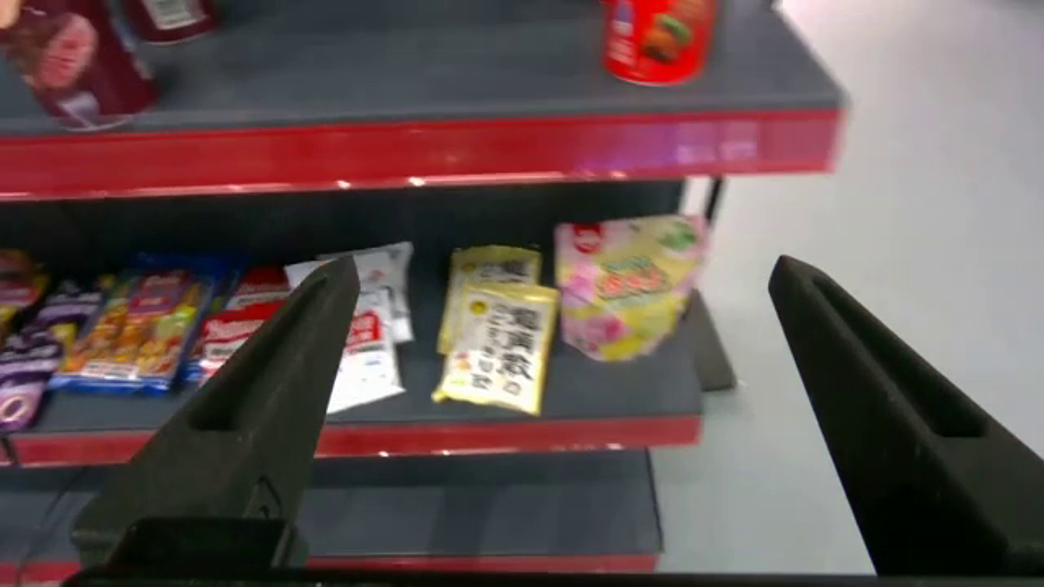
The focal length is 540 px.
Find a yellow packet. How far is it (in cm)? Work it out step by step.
Position in the image: (495, 372)
Opposite edges: (457, 338), (549, 354)
Size in the image = sqrt((549 - 457)^2 + (354 - 338)^2) = 93 px
Physical size: about 12.3 cm
Distance = focal length * physical size / size in the image = 540 * 12.3 / 93 = 71.4 cm
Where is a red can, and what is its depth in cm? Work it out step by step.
Position in the image: (658, 30)
Opposite edges: (606, 42), (710, 42)
Size in the image = 710 - 606 = 104 px
Physical size: about 6.7 cm
Distance = focal length * physical size / size in the image = 540 * 6.7 / 104 = 34.8 cm
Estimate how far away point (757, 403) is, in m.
1.23
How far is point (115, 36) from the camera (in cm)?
32.6
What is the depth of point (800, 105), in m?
0.34
